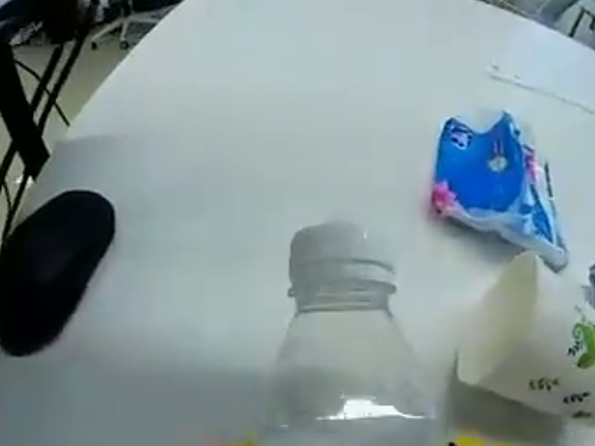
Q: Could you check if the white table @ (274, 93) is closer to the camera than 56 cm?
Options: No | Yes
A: Yes
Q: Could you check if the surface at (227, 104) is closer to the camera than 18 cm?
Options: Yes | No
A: No
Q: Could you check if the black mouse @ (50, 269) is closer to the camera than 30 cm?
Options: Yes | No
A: Yes
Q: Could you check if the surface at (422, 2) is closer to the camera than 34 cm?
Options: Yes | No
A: No
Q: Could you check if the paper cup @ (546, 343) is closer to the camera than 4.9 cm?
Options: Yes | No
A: No
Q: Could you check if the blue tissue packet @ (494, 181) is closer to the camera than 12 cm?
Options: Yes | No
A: No
